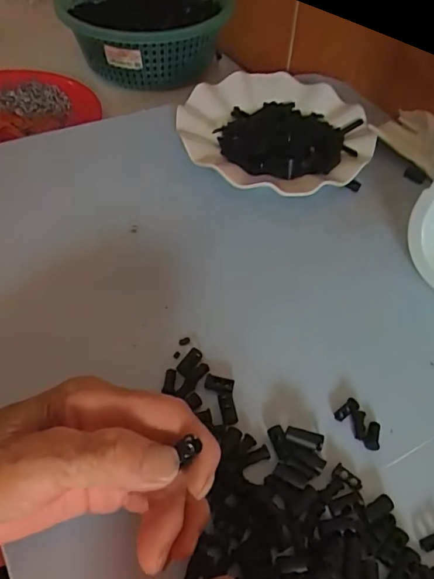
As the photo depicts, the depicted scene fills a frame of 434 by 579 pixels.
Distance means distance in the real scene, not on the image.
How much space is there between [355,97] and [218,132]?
15.4 cm

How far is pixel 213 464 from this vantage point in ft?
0.635

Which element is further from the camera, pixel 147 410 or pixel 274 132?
pixel 274 132

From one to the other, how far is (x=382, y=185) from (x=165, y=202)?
0.196m

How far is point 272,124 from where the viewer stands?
445mm

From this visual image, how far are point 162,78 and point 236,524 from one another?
541 mm

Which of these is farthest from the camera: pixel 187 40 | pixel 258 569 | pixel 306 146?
pixel 187 40

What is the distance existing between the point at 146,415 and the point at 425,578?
6.30 inches

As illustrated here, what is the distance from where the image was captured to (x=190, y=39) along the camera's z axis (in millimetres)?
545

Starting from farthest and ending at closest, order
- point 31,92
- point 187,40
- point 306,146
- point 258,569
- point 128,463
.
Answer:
point 31,92
point 187,40
point 306,146
point 258,569
point 128,463

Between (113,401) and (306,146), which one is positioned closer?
(113,401)

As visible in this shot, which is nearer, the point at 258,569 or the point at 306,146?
the point at 258,569

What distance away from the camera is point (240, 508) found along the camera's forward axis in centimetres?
24.6

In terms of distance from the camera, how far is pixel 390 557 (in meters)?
0.231

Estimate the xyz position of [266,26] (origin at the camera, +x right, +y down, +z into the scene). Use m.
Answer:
(0.068, -0.361, 0.636)

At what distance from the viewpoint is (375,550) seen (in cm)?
23.3

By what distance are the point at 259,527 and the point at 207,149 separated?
1.004 feet

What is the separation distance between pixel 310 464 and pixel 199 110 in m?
0.355

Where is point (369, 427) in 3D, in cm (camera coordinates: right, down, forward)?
(9.1, 8.2, 27.7)

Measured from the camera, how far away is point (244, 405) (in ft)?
0.925

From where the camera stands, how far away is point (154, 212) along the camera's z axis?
426mm

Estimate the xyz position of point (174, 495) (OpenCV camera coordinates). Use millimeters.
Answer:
(-18, 86, 196)

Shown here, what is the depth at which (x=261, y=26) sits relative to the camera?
2.074ft
